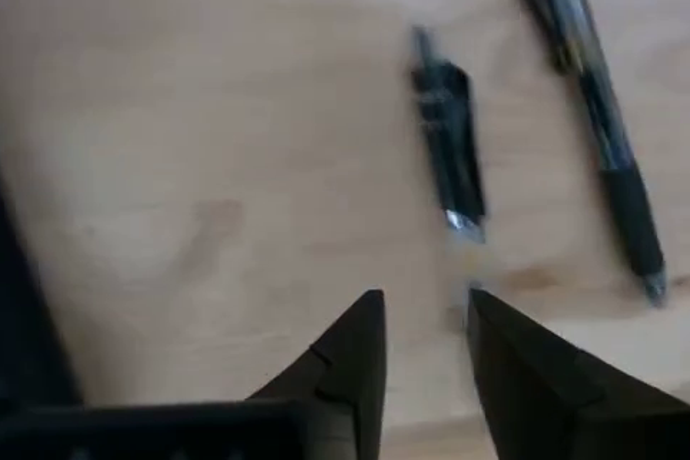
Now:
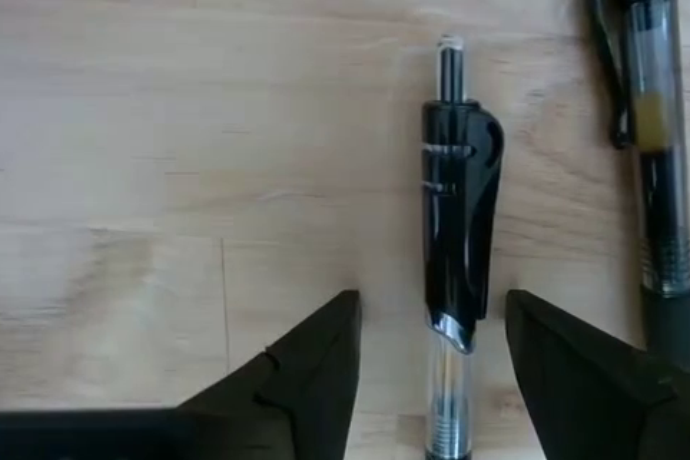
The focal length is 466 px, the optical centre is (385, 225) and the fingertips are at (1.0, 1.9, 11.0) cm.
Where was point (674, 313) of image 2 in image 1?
[625, 183]
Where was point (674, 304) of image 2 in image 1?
[624, 177]
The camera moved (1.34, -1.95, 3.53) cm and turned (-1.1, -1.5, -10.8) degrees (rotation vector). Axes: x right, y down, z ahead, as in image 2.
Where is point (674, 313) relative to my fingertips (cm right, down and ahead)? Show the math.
In image 1: (625, 183)
Lens distortion: small
With the camera's turn undone = (625, 183) rotated by (1.1, 1.5, 10.8) degrees = (645, 221)
Shift in y = 221 - 313 = -92 px
Pixels from centre = 221 - 225 = -4 px
Depth = (focal length * move down - pixels from centre * move ahead) / shift = (466 * (-1.95) - (-4) * 3.53) / (-92) = (-908.7 - (-14.12)) / (-92) = -894.58 / (-92) = 9.7 cm
Right of the camera = (x - centre x) * depth / focal length = (674 - 385) * 9.7 / 466 = 6.0 cm
Down from the camera = (y - centre y) * depth / focal length = (313 - 225) * 9.7 / 466 = 1.8 cm
Offset = (right, down, depth) - fingertips = (6.0, 1.8, 9.7) - (1.0, 1.9, 11.0) = (5.0, -0.1, -1.3) cm
Is that point where the fingertips would close? no
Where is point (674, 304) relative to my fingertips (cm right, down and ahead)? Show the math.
In image 1: (624, 177)
Lens distortion: small
With the camera's turn undone = (624, 177) rotated by (1.1, 1.5, 10.8) degrees = (646, 215)
Shift in y = 215 - 304 = -89 px
Pixels from centre = 215 - 225 = -10 px
Depth = (focal length * move down - pixels from centre * move ahead) / shift = (466 * (-1.95) - (-10) * 3.53) / (-89) = (-908.7 - (-35.3)) / (-89) = -873.4 / (-89) = 9.8 cm
Right of the camera = (x - centre x) * depth / focal length = (674 - 385) * 9.8 / 466 = 6.1 cm
Down from the camera = (y - centre y) * depth / focal length = (304 - 225) * 9.8 / 466 = 1.7 cm
Offset = (right, down, depth) - fingertips = (6.1, 1.7, 9.8) - (1.0, 1.9, 11.0) = (5.1, -0.2, -1.2) cm
Is that point where the fingertips would close? no
